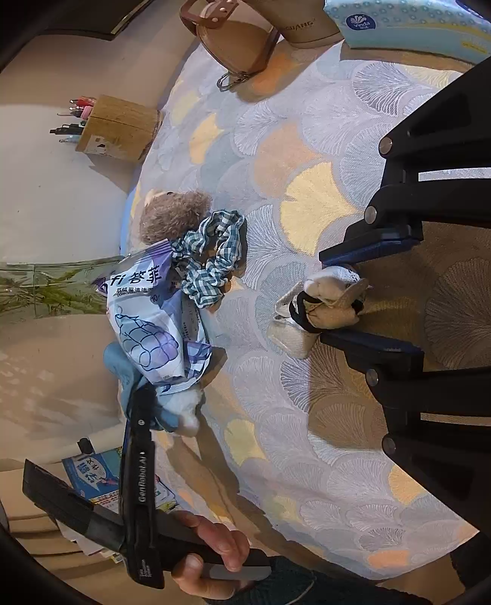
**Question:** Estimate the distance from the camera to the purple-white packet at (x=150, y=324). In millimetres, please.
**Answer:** 158 mm

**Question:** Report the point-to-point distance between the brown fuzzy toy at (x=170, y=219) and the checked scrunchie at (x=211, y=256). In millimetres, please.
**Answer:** 41 mm

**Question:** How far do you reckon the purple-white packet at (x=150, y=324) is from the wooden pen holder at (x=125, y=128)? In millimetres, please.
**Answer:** 280 mm

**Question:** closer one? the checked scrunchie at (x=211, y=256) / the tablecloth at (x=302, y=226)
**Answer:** the tablecloth

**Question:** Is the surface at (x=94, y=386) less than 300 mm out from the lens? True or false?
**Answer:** false

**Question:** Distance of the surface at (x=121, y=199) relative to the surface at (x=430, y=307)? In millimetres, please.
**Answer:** 440 mm

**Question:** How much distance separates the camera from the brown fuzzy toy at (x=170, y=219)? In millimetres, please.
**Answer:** 145 mm

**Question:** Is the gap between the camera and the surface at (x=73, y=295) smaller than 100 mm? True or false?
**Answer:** false

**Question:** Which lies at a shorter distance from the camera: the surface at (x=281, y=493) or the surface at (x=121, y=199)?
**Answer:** the surface at (x=281, y=493)

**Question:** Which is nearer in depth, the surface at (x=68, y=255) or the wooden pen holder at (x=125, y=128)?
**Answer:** the wooden pen holder at (x=125, y=128)

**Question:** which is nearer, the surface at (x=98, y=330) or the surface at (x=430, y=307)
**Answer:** the surface at (x=430, y=307)

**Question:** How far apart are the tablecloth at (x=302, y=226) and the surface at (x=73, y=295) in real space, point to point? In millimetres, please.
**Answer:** 332 mm

